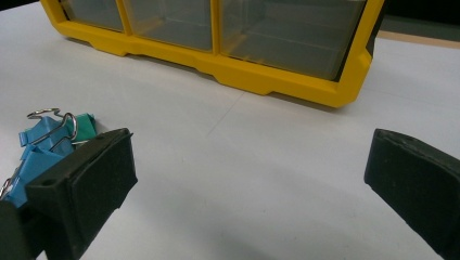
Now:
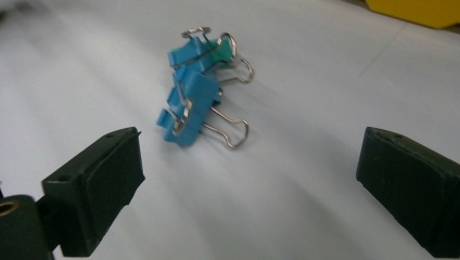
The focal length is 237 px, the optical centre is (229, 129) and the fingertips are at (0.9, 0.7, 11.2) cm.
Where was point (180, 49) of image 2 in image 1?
[32, 129]
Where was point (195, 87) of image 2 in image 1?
[31, 164]
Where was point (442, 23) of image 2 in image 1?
[264, 91]
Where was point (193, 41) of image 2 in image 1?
[44, 121]
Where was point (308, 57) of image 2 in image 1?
[167, 124]
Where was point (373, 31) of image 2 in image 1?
[221, 99]
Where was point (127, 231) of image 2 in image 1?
out of view
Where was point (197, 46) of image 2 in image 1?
[48, 124]
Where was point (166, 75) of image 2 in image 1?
[19, 154]
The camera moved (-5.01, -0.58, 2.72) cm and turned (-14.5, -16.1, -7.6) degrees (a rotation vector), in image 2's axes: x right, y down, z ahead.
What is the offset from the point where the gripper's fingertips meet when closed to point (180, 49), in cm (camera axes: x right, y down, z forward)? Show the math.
Same point in image 1: (32, 129)
Lens distortion: small
Corrected for the turn = (32, 129) rotated by (14.5, 16.1, 7.6) degrees = (125, 53)
Disparity in x = 125 - 180 = -55 px
Pixels from centre = 125 - 229 = -104 px
Depth = (focal length × move right - pixels from centre × move ahead) / disparity = (237 × (-5.01) - (-104) × 2.72) / (-55) = (-1187.37 - (-282.88)) / (-55) = -904.49 / (-55) = 16.4 cm
Right of the camera = (x - centre x) × depth / focal length = (180 - 229) × 16.4 / 237 = -3.4 cm
Down from the camera = (y - centre y) × depth / focal length = (49 - 129) × 16.4 / 237 = -5.5 cm
From the fingertips = (right, down, depth) - fingertips = (-3.4, -5.5, 16.4) - (0.9, 0.7, 11.2) = (-4.3, -6.2, 5.2) cm
Between the fingers? no
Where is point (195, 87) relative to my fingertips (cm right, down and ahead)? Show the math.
Same point in image 1: (31, 164)
Lens distortion: small
Corrected for the turn = (31, 164) rotated by (14.5, 16.1, 7.6) degrees = (125, 84)
Disparity in x = 125 - 195 = -70 px
Pixels from centre = 125 - 229 = -104 px
Depth = (focal length × move right - pixels from centre × move ahead) / disparity = (237 × (-5.01) - (-104) × 2.72) / (-70) = (-1187.37 - (-282.88)) / (-70) = -904.49 / (-70) = 12.9 cm
Right of the camera = (x - centre x) × depth / focal length = (195 - 229) × 12.9 / 237 = -1.9 cm
Down from the camera = (y - centre y) × depth / focal length = (87 - 129) × 12.9 / 237 = -2.3 cm
From the fingertips = (right, down, depth) - fingertips = (-1.9, -2.3, 12.9) - (0.9, 0.7, 11.2) = (-2.8, -3.0, 1.7) cm
Between the fingers? no
